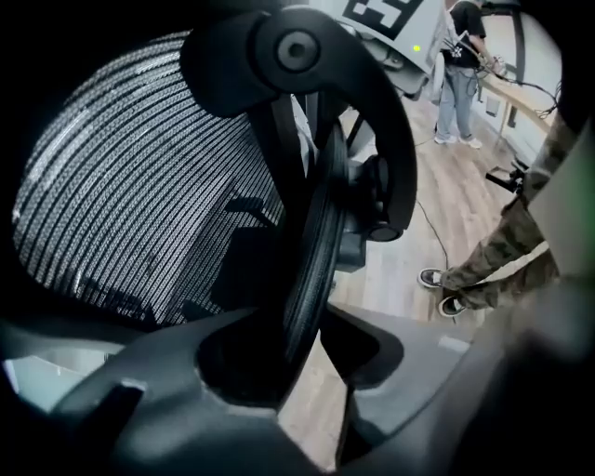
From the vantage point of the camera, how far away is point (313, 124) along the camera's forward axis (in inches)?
5.97

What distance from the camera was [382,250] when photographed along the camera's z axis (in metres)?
0.826

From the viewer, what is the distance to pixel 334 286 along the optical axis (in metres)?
0.862

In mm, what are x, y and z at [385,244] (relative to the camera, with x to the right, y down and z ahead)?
(568, 57, 832)

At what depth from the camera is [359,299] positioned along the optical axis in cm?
76.8

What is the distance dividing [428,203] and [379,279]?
2.248 ft

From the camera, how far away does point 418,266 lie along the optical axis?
27.08 inches

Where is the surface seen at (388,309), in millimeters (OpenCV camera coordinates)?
(513, 418, 671)

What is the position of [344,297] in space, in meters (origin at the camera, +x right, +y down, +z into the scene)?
(0.287, 0.380, 0.814)

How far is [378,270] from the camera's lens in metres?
0.789

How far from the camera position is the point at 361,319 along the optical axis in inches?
2.91

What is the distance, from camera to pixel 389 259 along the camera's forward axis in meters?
0.786

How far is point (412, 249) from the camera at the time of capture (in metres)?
0.744

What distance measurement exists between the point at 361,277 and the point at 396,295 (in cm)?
23.7
